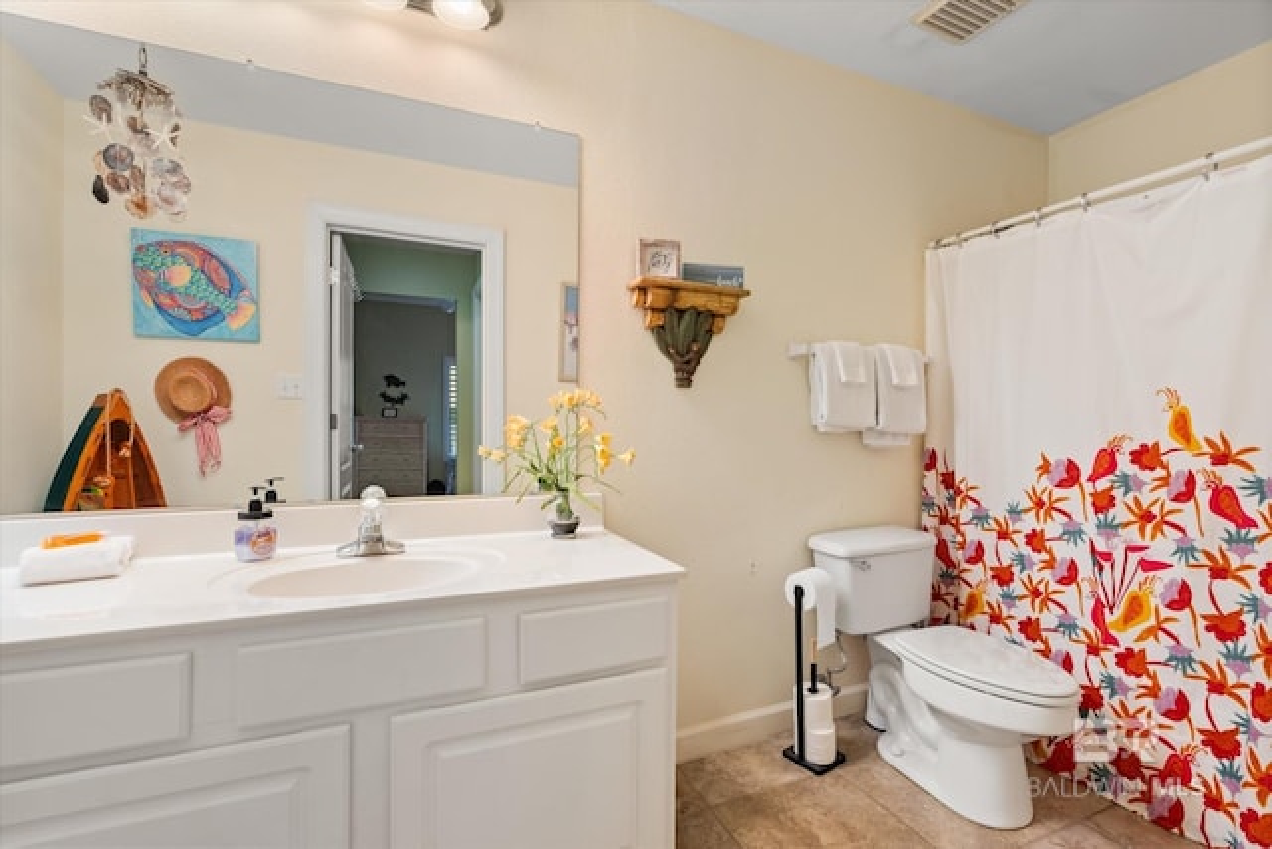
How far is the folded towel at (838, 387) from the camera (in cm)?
199.8
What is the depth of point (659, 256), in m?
1.761
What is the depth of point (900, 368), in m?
2.088
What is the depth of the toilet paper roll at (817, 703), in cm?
184.5
